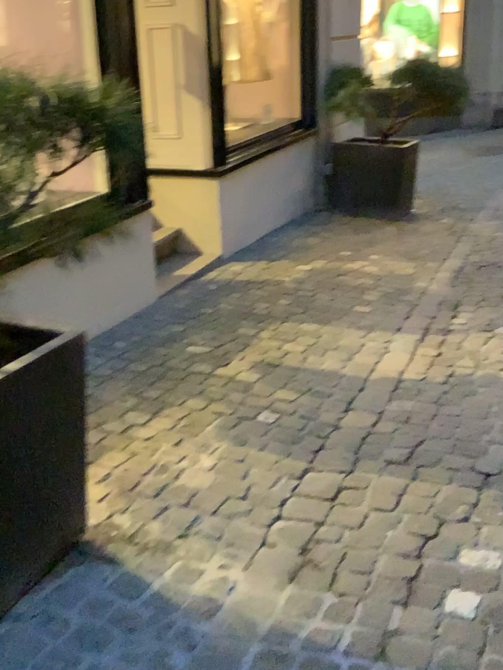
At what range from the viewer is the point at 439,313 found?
417 centimetres

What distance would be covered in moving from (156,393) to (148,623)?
4.34ft

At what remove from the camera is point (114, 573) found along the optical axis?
2171mm

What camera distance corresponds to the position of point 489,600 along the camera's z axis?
200 cm

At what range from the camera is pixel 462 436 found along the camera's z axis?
2.88 m

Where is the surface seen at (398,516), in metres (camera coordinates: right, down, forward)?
(0.42, 0.52, 2.41)

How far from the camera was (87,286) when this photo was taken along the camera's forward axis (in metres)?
3.72

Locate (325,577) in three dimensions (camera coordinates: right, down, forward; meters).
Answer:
(0.19, 0.62, 2.16)

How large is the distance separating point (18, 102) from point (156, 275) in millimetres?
2653

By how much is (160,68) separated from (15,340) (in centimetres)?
327

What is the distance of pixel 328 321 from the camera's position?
4090 millimetres

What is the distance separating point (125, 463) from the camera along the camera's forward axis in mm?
2724

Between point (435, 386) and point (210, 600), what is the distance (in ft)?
5.10

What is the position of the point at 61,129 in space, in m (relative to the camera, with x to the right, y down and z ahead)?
(-0.47, -0.51, 1.97)

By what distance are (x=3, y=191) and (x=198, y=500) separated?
48.8 inches

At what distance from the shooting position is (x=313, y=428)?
299cm

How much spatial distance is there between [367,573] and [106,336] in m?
1.95

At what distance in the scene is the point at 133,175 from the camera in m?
2.06
